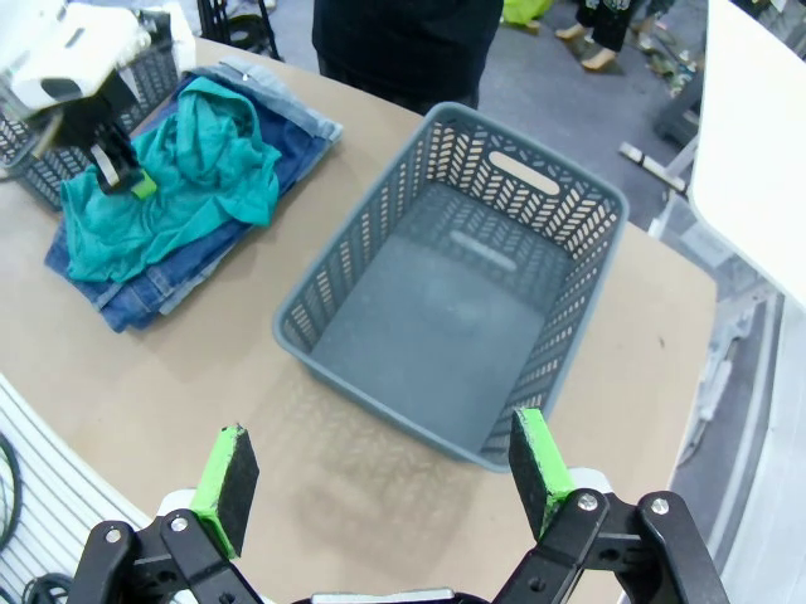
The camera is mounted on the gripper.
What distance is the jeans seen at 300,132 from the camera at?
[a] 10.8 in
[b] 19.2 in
b
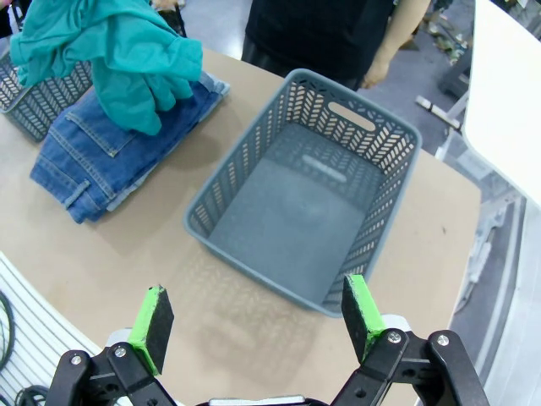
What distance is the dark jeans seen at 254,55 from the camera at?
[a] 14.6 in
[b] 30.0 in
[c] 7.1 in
b
